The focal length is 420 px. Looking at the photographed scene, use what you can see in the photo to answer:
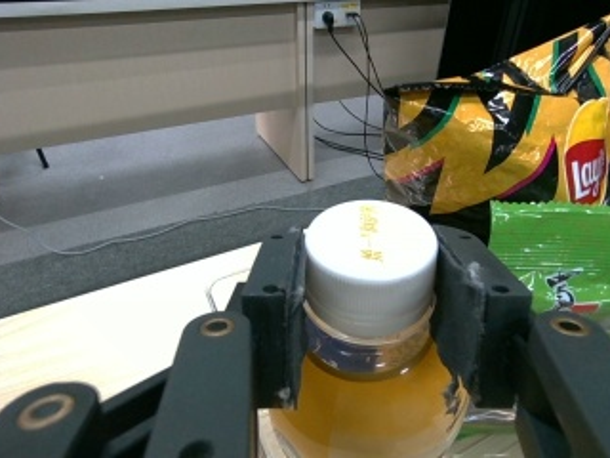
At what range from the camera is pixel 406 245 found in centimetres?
8.8

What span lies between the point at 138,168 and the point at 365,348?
6.714ft

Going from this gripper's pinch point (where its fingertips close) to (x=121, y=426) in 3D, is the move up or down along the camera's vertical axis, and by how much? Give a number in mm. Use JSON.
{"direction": "down", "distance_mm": 23}

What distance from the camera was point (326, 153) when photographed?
2.01m

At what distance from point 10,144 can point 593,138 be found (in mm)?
1485

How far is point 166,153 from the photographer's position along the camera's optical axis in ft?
6.84

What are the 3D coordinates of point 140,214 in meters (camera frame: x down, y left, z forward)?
(-0.055, 0.631, 1.638)

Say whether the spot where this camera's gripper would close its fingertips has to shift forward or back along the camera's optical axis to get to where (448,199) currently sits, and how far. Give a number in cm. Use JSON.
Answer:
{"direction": "forward", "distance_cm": 5.3}

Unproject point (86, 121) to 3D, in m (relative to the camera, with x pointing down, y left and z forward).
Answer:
(-0.331, 0.666, 1.311)

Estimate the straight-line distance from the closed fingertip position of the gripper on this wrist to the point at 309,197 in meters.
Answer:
1.59

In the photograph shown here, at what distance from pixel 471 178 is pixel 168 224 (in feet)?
5.05

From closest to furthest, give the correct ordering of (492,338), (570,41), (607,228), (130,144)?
(492,338)
(607,228)
(570,41)
(130,144)

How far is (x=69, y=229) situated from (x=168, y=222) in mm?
355

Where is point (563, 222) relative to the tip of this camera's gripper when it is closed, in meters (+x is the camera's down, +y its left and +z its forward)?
(-0.010, -0.066, 0.014)

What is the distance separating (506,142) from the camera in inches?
5.68

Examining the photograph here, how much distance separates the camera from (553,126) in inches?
5.85

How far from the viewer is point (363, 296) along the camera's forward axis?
0.270ft

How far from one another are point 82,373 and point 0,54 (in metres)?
1.21

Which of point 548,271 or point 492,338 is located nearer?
point 492,338

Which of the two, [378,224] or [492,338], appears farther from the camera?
[378,224]

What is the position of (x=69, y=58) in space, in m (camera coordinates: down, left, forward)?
(-0.480, 0.659, 1.203)

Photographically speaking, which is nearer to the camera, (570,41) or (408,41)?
(570,41)

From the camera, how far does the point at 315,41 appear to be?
1438 millimetres

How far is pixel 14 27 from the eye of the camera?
1121 millimetres

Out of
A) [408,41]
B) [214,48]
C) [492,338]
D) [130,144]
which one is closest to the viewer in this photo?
[492,338]

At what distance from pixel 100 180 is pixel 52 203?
0.22 metres

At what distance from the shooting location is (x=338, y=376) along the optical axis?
9.0 cm
